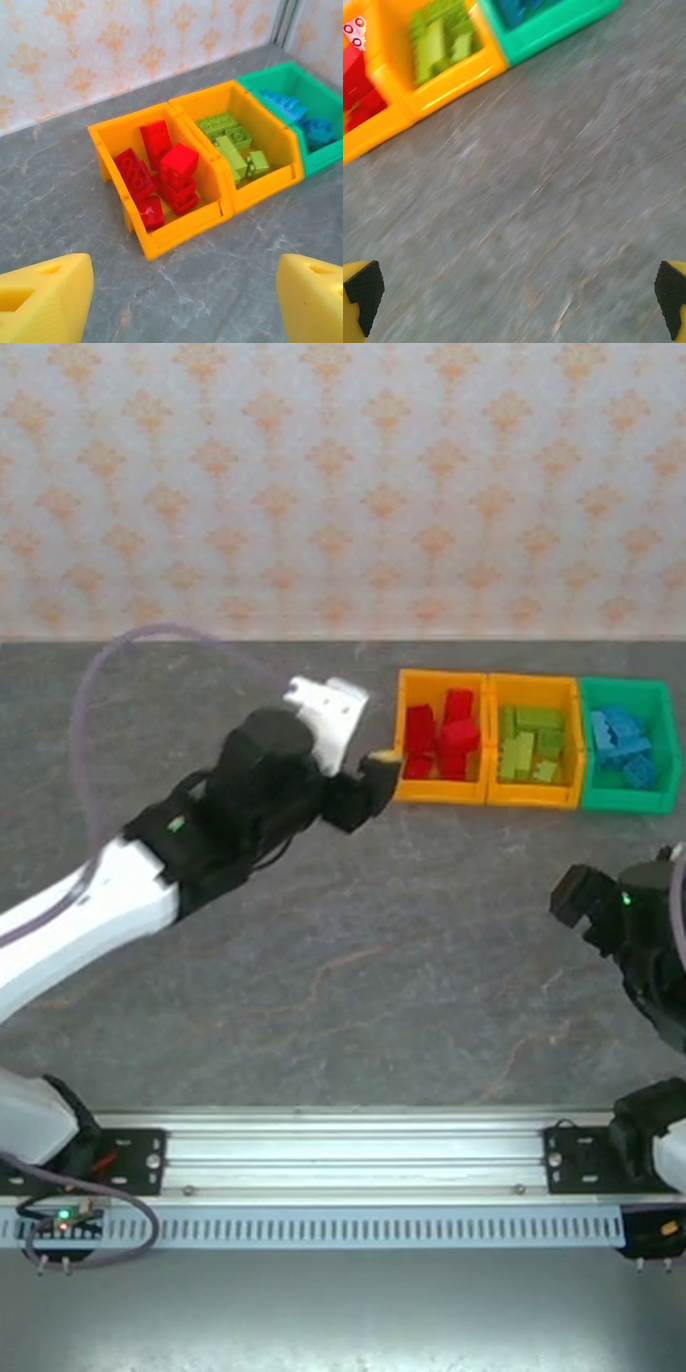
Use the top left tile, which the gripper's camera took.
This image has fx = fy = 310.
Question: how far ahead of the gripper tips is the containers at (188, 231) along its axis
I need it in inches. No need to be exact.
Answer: The containers at (188, 231): 9 in.

